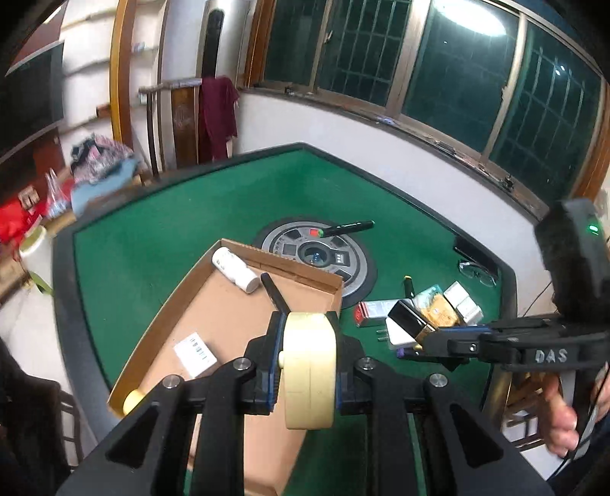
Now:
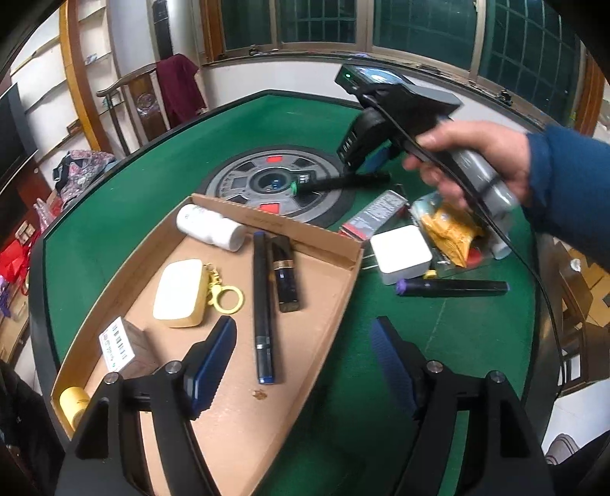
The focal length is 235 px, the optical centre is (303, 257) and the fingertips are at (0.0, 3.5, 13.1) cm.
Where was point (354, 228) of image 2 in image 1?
[367, 308]
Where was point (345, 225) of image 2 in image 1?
[361, 303]
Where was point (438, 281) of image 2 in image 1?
[424, 352]
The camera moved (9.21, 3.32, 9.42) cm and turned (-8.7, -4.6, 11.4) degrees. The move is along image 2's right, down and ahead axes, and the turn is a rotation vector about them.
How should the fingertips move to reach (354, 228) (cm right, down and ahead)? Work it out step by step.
Match in image 1: (367, 308)
Lens distortion: too large to triangulate
Estimated depth: about 22.2 cm
Right of the camera = (x - centre x) * depth / focal length = (354 - 303) * 22.2 / 235 = 4.8 cm
Down from the camera = (y - centre y) * depth / focal length = (228 - 257) * 22.2 / 235 = -2.7 cm
Offset = (right, down, depth) - fingertips = (4.8, -2.7, 22.2) - (0.0, 3.5, 13.1) = (4.8, -6.2, 9.1) cm
Between the fingers? no
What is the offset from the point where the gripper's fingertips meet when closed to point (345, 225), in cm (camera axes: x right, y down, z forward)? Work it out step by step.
Match in image 1: (361, 303)
Lens distortion: too large to triangulate
Estimated depth: about 22.5 cm
Right of the camera = (x - centre x) * depth / focal length = (345 - 303) * 22.5 / 235 = 4.0 cm
Down from the camera = (y - centre y) * depth / focal length = (225 - 257) * 22.5 / 235 = -3.1 cm
Offset = (right, down, depth) - fingertips = (4.0, -3.1, 22.5) - (0.0, 3.5, 13.1) = (4.0, -6.6, 9.4) cm
Between the fingers? no
